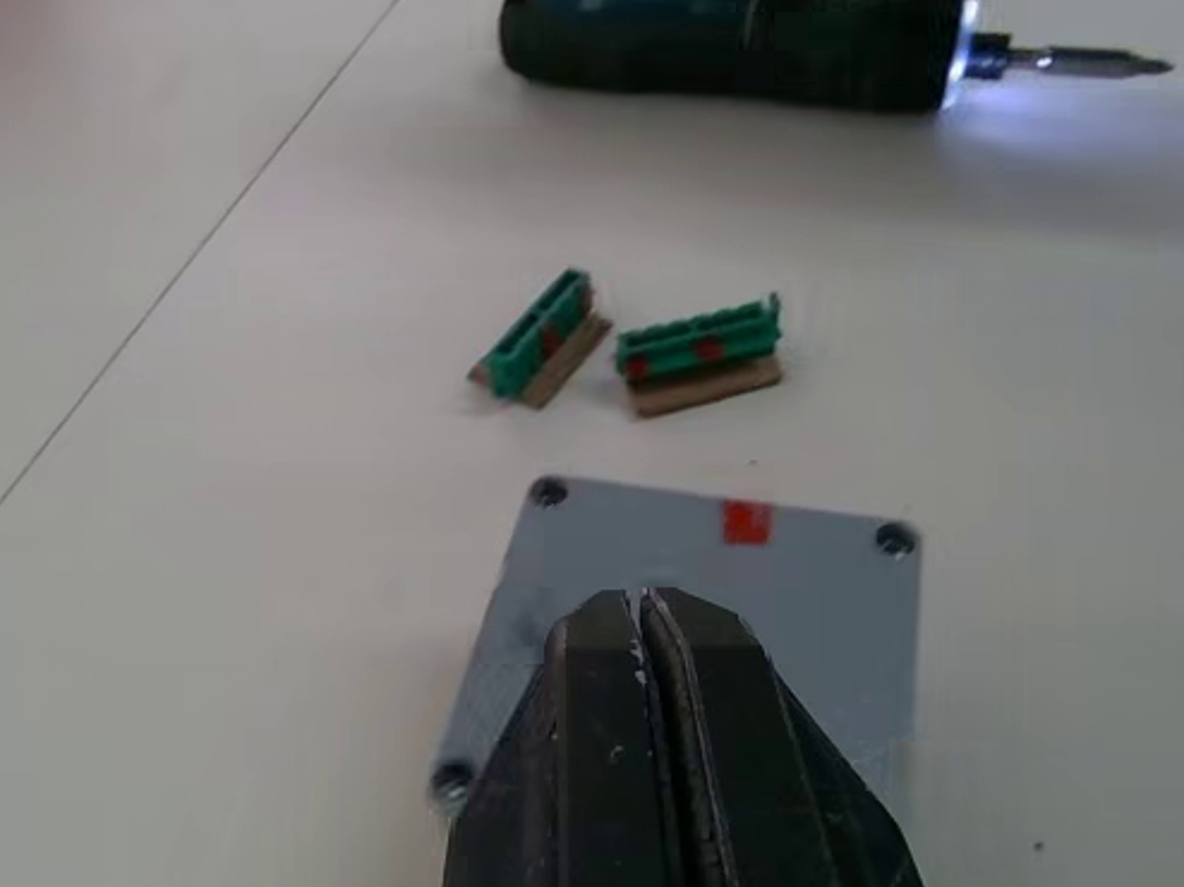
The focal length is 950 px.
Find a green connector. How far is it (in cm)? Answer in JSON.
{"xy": [744, 332], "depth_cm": 26.5}
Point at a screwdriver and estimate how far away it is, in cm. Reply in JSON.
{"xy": [808, 39], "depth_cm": 32.3}
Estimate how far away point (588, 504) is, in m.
0.187
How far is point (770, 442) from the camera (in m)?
0.266
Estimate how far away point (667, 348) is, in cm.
26.5
